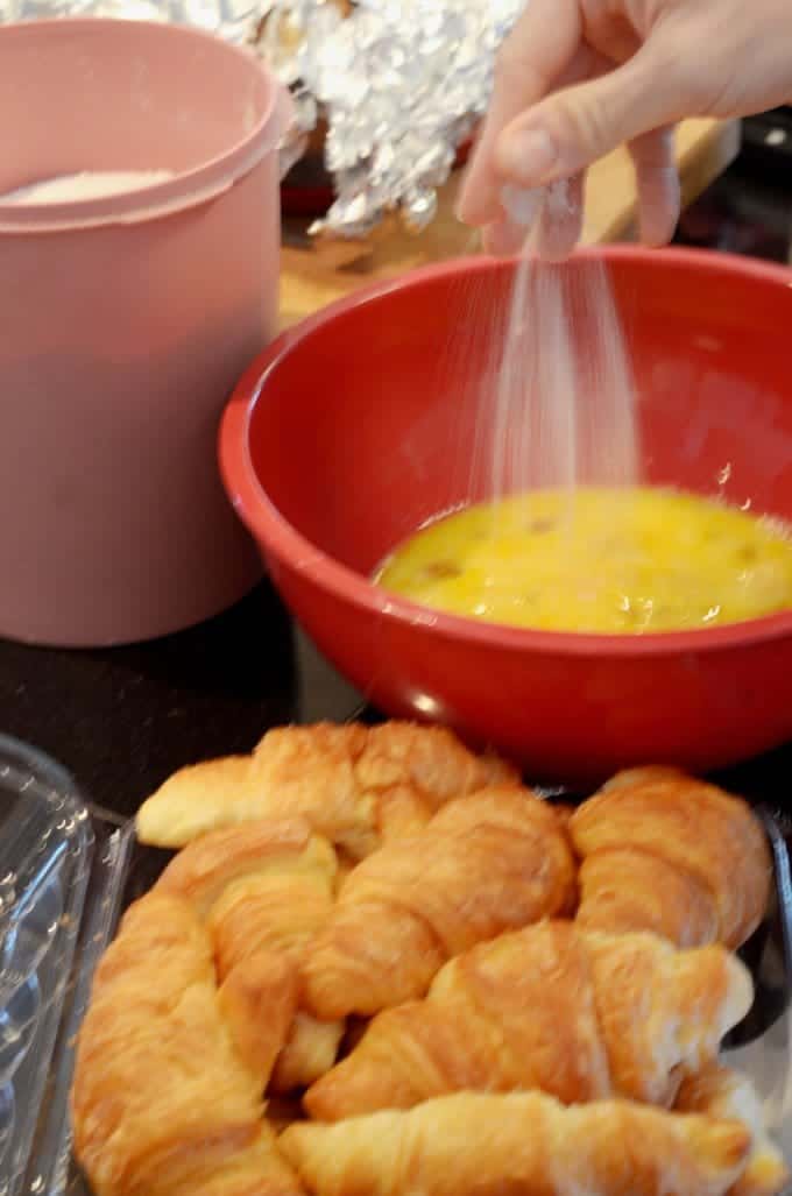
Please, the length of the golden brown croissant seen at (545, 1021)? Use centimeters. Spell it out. Thirteen centimetres
